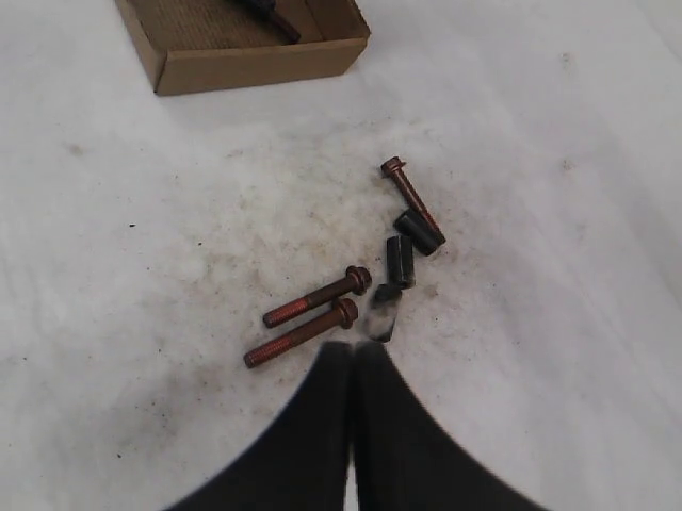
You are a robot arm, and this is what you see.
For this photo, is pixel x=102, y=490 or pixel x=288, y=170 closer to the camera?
pixel x=102, y=490
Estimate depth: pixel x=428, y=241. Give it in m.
0.372 m
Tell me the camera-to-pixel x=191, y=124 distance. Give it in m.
0.341 m
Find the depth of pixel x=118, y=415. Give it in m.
0.260 m
